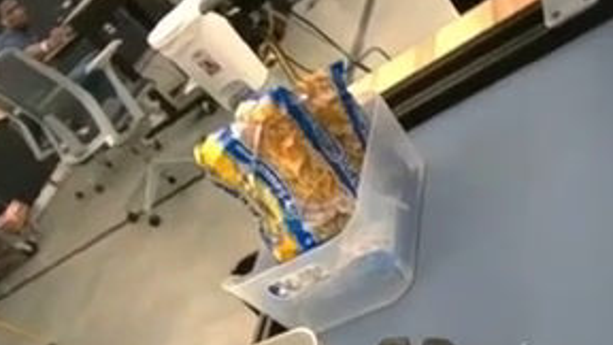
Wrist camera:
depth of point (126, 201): 4.31 m.
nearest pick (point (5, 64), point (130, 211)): Point (5, 64).
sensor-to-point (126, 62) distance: 4.04 m.
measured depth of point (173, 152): 4.26 m.
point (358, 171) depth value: 0.55 m.
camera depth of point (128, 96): 3.75 m.
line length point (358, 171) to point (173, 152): 3.80 m.
